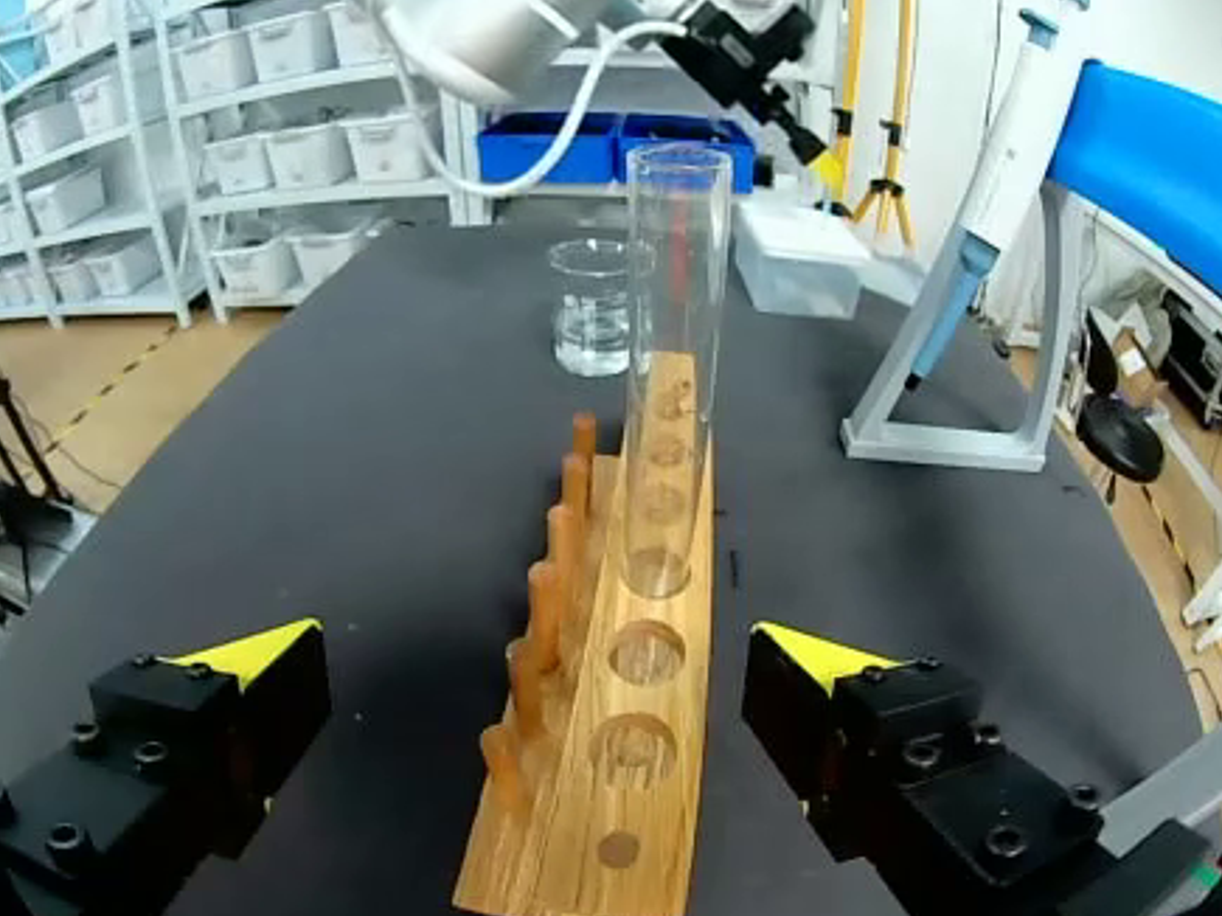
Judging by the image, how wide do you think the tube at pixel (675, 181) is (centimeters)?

1.8 cm

